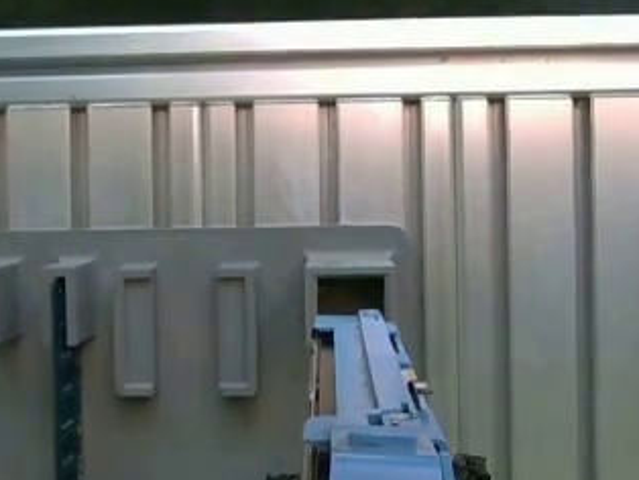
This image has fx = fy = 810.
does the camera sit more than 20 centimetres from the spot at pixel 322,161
yes

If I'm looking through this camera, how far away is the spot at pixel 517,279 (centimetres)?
I'd say 38.0 centimetres.

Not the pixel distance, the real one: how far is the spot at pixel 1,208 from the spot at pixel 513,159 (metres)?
I'd say 0.245 metres.

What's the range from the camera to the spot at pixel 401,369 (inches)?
Somewhere near 8.1 inches.

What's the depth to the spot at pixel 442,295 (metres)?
Approximately 0.382 metres.

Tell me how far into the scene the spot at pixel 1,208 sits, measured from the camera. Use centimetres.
Close to 38.5 centimetres.

